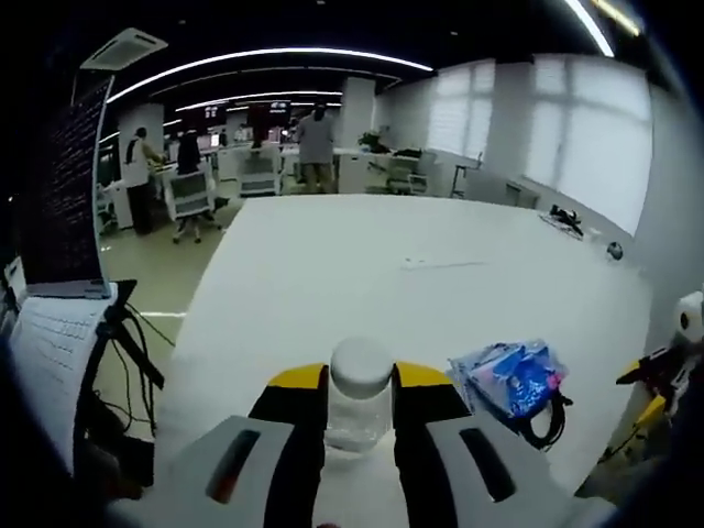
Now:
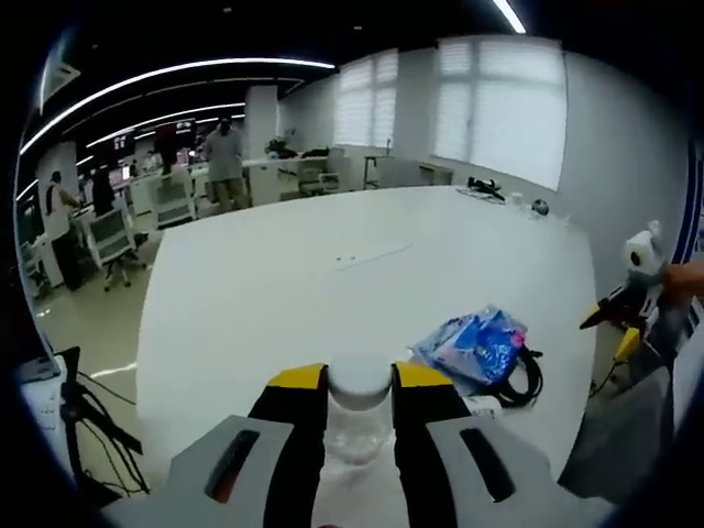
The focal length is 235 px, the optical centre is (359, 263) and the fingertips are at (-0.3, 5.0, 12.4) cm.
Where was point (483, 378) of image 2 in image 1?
[507, 410]
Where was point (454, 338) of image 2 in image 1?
[495, 362]
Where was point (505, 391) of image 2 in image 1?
[525, 430]
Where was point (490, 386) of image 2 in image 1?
[511, 420]
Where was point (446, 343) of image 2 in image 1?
[485, 365]
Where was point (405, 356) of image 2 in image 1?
[443, 367]
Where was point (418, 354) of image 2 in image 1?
[455, 368]
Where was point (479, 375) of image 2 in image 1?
[504, 406]
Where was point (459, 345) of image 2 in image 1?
[496, 371]
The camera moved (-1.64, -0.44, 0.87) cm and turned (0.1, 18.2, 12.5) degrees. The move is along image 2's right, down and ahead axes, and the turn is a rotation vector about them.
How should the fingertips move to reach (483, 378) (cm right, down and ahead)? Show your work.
Match in image 1: (507, 410)
Lens distortion: too large to triangulate
Depth by eye ≈ 23.5 cm
Right of the camera ≈ 15.3 cm
Down from the camera ≈ 14.3 cm
Offset = (right, down, depth) - fingertips = (15.3, 14.3, 23.5) - (-0.3, 5.0, 12.4) = (15.6, 9.3, 11.1) cm
Between the fingers? no
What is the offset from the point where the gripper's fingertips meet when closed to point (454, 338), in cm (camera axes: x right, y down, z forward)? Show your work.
Match in image 1: (495, 362)
Lens distortion: too large to triangulate
Depth by eye ≈ 32.8 cm
Right of the camera ≈ 14.7 cm
Down from the camera ≈ 11.6 cm
Offset = (right, down, depth) - fingertips = (14.7, 11.6, 32.8) - (-0.3, 5.0, 12.4) = (15.0, 6.6, 20.4) cm
Between the fingers? no
